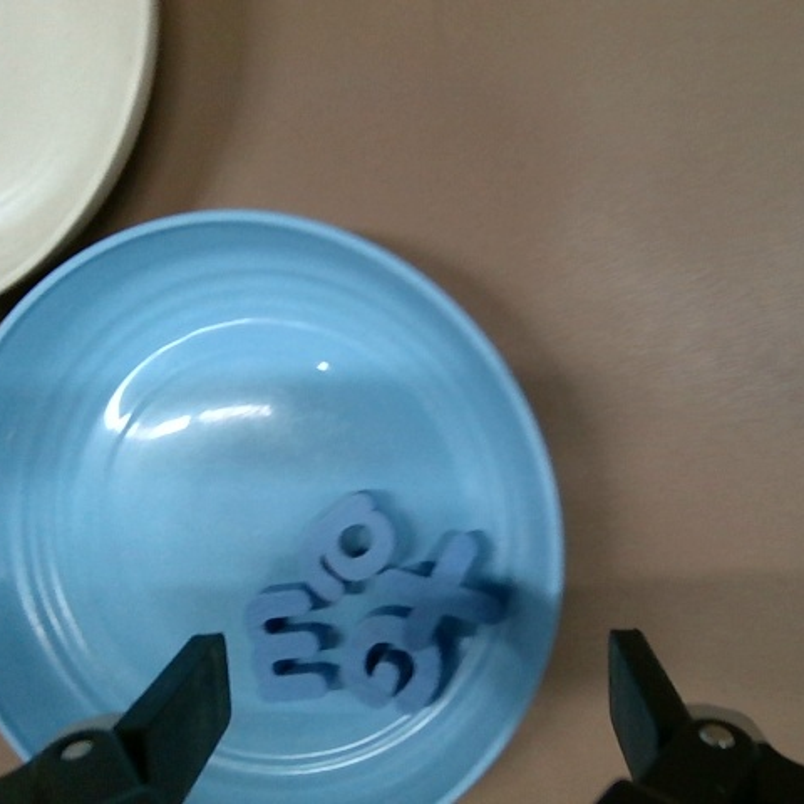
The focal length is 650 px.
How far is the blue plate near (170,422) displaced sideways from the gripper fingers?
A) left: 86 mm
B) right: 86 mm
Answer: A)
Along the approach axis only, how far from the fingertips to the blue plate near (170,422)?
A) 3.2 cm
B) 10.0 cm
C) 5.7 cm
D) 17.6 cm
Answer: C)
